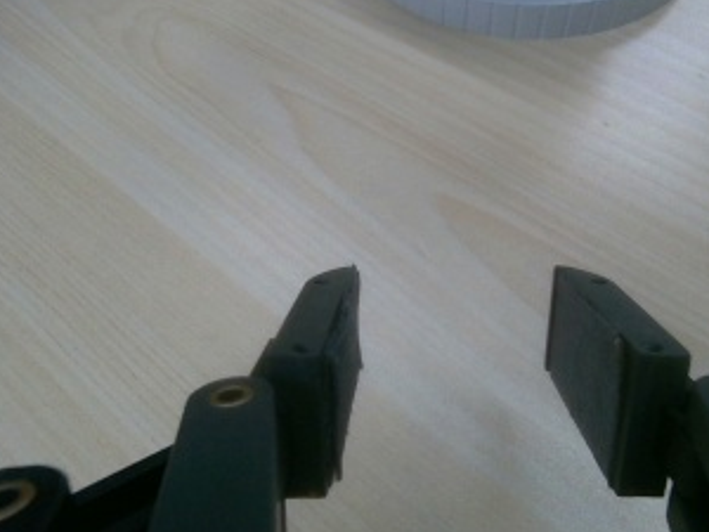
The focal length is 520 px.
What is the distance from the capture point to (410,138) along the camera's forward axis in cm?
18.9

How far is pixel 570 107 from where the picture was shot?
0.186 m

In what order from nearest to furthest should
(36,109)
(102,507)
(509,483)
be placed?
(102,507) → (509,483) → (36,109)

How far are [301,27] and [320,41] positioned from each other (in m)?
0.013

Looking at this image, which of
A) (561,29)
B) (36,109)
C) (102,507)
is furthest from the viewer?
(36,109)

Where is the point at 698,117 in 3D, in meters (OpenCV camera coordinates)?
(0.126, -0.055, 0.176)

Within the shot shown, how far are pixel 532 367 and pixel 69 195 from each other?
17.2cm

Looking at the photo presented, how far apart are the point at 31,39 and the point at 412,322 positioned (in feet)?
0.707

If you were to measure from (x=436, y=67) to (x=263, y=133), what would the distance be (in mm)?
73

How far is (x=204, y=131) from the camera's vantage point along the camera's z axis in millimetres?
204

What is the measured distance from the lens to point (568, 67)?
195mm

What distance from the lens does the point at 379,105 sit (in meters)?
0.198

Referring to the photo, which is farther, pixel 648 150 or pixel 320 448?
pixel 648 150

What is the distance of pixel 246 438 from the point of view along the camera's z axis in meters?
0.062

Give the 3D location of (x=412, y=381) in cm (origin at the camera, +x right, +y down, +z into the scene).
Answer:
(1.7, 3.4, 14.8)

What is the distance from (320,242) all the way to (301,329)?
0.095 meters

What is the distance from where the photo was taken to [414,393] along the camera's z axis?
0.146 metres

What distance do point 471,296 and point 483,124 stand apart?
2.77 inches

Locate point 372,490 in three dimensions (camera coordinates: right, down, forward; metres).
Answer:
(0.005, 0.060, 0.136)

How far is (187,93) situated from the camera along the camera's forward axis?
0.704 ft

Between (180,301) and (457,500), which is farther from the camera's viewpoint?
(180,301)

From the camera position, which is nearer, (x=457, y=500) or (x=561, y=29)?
(x=457, y=500)

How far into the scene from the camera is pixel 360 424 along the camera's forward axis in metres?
0.145
